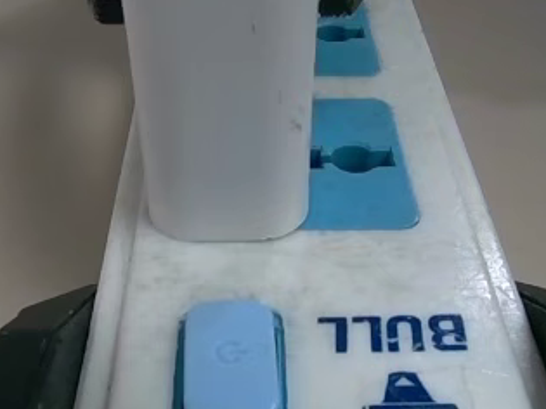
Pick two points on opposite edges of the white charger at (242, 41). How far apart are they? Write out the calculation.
True size ≈ 2.1 cm
Edges: (127, 41), (314, 41)
Size in pixels = 314 - 127 = 187 px
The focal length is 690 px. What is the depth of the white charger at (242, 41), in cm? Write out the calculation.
Depth = focal length · true size / size in pixels = 690 · 2.1 / 187 = 7.7 cm
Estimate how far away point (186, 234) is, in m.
0.10
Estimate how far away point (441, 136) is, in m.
0.11
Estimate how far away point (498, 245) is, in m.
0.10
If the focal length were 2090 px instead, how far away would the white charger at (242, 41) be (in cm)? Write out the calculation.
Depth = focal length · true size / size in pixels = 2090 · 2.1 / 187 = 23.5 cm
